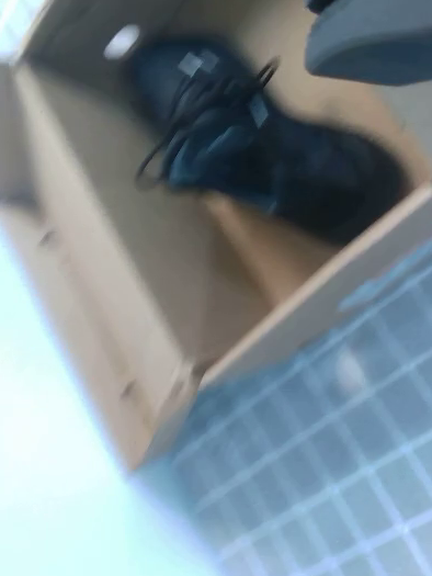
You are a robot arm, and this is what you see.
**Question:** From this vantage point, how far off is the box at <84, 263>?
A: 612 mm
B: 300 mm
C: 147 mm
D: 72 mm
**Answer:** A

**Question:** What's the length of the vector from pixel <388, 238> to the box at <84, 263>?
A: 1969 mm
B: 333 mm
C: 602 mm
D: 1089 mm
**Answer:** B

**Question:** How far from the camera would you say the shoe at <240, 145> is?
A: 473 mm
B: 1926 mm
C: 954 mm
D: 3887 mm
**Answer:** A

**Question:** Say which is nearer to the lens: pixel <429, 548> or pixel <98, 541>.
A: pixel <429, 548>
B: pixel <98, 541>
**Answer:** A

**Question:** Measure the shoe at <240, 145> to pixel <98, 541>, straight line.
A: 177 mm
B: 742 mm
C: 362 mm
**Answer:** C

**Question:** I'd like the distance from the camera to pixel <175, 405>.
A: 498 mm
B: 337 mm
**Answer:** A

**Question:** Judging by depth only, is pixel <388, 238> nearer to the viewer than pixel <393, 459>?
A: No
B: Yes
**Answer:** B

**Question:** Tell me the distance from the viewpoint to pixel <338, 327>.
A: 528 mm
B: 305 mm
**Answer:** A

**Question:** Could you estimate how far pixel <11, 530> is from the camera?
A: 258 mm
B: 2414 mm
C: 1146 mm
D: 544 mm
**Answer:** D

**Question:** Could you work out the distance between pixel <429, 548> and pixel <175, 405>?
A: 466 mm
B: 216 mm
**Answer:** B

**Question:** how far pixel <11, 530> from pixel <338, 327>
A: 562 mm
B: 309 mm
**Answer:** B

